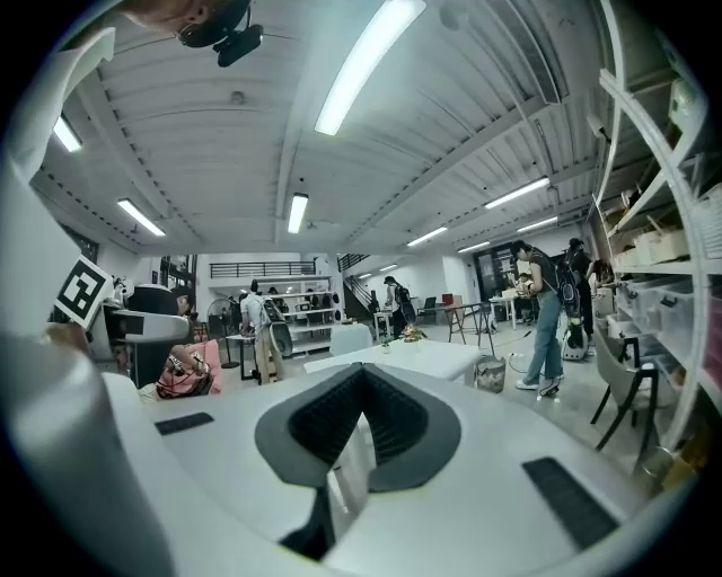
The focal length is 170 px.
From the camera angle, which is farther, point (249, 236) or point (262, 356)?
point (249, 236)

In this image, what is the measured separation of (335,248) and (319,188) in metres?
2.548

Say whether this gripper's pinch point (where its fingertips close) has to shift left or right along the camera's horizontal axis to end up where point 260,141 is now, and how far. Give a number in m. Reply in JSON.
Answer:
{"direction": "left", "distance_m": 1.146}

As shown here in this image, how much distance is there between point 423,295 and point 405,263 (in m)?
1.267

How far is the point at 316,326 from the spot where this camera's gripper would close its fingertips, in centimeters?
419.9

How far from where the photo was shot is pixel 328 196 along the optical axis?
2.724 m

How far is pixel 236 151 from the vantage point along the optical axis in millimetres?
1398

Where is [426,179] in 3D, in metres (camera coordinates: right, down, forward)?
(0.933, -1.544, 2.250)

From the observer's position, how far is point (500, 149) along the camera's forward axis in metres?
1.619

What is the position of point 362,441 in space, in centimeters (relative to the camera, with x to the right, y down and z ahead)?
(-0.7, 51.0, 43.0)

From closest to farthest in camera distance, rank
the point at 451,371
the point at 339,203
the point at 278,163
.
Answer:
the point at 451,371
the point at 278,163
the point at 339,203

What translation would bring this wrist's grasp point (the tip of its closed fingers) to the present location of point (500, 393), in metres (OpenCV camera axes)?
(1.412, 1.105, 1.192)

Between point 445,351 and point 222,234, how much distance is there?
15.778 feet

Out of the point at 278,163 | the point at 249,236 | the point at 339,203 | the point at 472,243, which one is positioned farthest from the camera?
the point at 472,243

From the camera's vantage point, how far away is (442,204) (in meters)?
3.264

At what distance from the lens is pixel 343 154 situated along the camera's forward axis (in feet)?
6.051

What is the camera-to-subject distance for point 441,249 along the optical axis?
196.68 inches

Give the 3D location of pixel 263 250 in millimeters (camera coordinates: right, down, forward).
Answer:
(-2753, -865, 4199)

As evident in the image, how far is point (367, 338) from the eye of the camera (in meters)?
2.993

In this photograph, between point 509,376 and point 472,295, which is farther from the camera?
point 472,295

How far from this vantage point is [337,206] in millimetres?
3085

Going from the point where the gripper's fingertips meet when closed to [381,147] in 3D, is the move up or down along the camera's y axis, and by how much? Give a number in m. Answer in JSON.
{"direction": "up", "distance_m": 1.721}

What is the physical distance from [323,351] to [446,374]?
381.8cm

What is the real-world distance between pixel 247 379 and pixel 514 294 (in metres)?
5.702

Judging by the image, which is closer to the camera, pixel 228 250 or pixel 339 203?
pixel 339 203

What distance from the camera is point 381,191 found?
2.711m

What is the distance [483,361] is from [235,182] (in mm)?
3931
